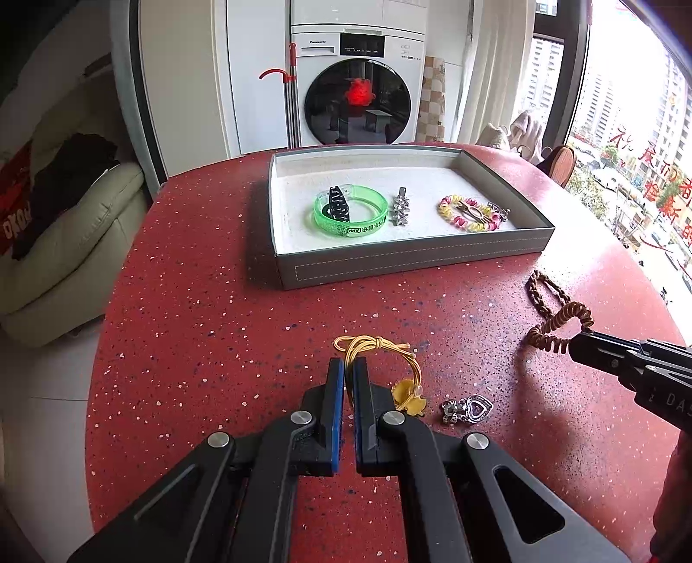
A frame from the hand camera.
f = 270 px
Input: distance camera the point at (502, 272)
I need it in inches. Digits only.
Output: 8.9
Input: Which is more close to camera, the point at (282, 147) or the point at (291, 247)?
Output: point at (291, 247)
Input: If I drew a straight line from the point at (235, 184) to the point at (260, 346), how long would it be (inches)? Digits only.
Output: 10.4
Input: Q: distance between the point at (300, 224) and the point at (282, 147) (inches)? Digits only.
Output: 42.6
